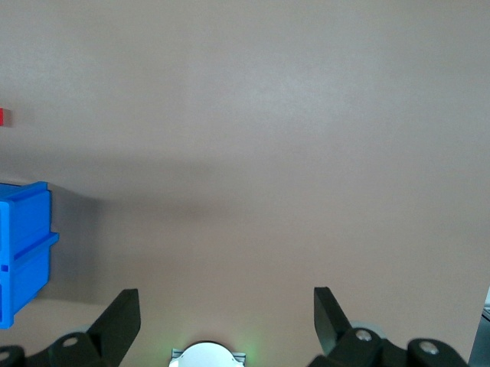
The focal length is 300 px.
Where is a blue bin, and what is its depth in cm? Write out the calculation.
Pixel: (27, 237)
Opposite edges: (29, 184), (29, 301)
Span in the image = 301 − 184 = 117 px
Actual span ≈ 24.3 cm
Depth = focal length × actual span / span in the image = 300 × 24.3 / 117 = 62.3 cm
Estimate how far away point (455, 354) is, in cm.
9.2
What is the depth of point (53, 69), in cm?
59.7
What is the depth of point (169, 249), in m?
0.683
